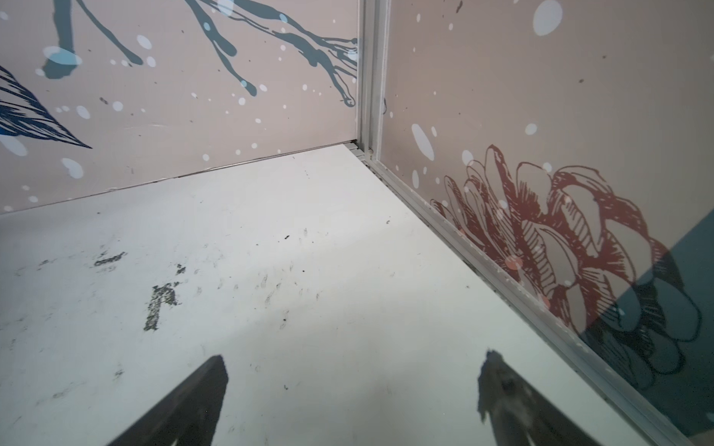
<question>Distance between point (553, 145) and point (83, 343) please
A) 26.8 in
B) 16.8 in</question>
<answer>B)</answer>
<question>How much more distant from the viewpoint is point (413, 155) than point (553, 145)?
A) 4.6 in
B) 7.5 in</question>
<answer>B)</answer>
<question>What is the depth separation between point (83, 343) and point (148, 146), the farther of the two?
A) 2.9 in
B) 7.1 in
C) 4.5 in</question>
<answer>B)</answer>
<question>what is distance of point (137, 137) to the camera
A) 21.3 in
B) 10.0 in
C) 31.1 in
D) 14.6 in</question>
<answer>D)</answer>
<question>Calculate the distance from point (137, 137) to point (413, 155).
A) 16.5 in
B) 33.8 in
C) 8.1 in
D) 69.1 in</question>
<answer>A)</answer>
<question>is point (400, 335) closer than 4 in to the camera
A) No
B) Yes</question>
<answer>A)</answer>
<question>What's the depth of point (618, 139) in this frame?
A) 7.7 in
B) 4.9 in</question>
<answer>A)</answer>
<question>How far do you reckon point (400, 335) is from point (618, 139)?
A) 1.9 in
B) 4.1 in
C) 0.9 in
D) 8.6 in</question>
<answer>D)</answer>
